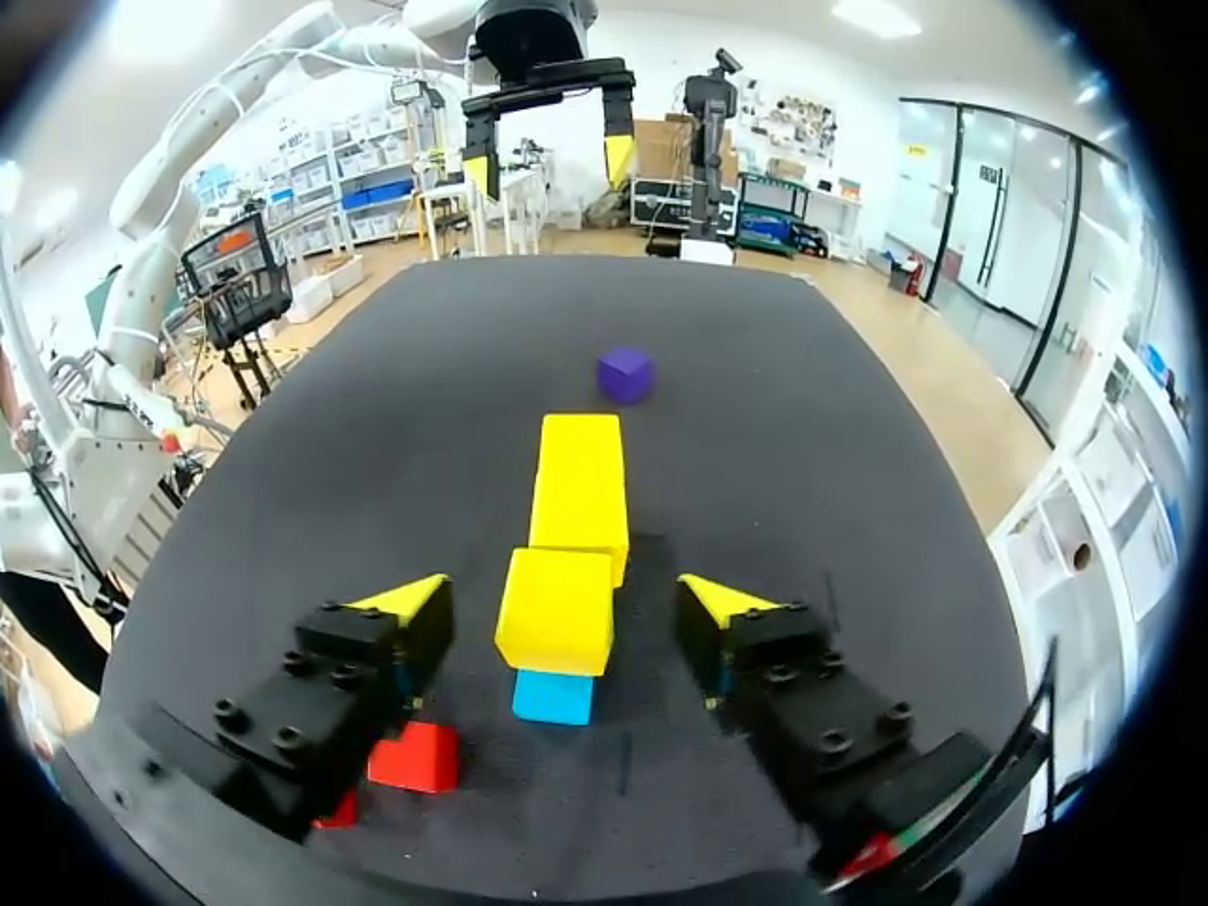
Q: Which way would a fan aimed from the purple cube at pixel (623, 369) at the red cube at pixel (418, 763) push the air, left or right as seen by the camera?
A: left
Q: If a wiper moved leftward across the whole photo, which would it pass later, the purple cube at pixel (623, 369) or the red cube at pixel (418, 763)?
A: the red cube
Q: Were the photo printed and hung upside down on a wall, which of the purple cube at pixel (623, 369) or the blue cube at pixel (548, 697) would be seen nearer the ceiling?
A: the blue cube
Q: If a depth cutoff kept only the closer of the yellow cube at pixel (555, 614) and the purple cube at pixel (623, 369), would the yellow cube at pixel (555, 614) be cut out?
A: no
